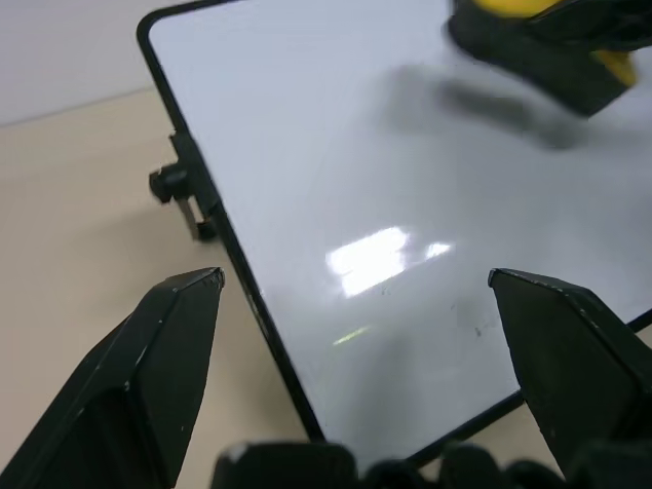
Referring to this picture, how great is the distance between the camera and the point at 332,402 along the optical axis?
13.3 cm

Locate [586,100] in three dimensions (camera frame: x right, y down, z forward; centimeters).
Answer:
(9.2, -5.1, 14.3)

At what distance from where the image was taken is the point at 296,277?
14.4 centimetres

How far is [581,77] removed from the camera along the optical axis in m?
0.14

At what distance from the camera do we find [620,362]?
0.203 feet

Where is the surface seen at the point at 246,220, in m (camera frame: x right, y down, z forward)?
(-0.029, -0.009, 0.149)

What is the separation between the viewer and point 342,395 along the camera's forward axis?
0.13 meters

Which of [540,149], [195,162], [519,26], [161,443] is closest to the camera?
[161,443]

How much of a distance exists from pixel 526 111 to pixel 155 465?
0.629 feet

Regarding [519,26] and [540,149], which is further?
[540,149]

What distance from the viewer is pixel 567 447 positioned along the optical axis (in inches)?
2.88

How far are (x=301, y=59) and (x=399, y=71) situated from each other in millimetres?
44

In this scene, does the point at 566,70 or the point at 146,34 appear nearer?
the point at 566,70

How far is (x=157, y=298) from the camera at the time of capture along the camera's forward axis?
74 mm

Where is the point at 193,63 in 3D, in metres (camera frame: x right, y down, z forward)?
(-0.055, -0.075, 0.167)

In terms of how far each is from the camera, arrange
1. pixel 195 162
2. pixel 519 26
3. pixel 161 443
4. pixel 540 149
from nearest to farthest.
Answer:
pixel 161 443 < pixel 519 26 < pixel 195 162 < pixel 540 149

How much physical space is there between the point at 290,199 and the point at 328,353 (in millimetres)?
58

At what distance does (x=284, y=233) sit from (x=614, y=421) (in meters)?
0.11

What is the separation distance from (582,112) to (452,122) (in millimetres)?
49

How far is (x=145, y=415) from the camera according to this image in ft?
0.20

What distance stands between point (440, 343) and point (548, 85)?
0.10 meters

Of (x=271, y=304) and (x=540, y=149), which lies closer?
(x=271, y=304)

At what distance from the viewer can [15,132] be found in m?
0.30
